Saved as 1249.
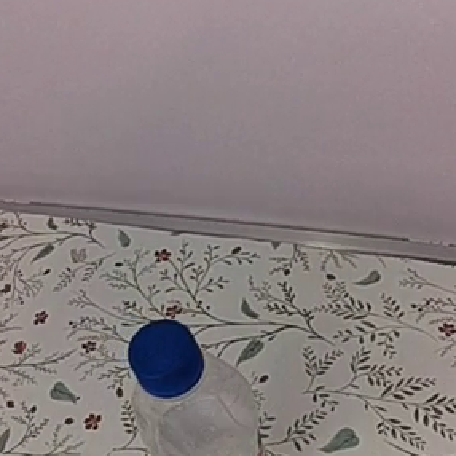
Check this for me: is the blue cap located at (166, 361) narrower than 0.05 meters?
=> Yes.
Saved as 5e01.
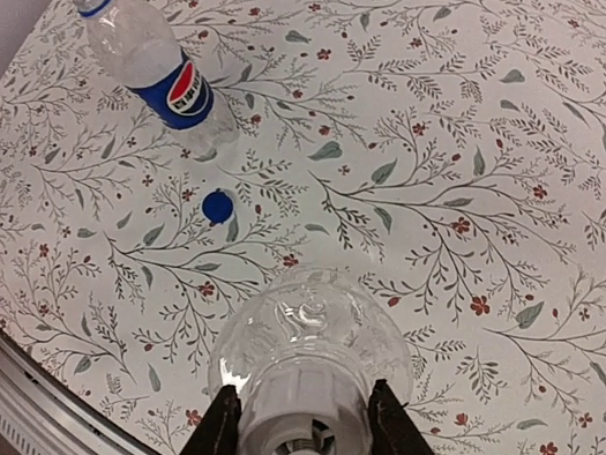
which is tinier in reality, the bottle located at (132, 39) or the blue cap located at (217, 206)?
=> blue cap
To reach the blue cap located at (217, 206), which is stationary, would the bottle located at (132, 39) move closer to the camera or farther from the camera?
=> farther
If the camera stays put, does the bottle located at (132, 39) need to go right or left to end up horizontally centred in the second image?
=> right
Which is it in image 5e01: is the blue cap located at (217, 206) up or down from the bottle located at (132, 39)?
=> down
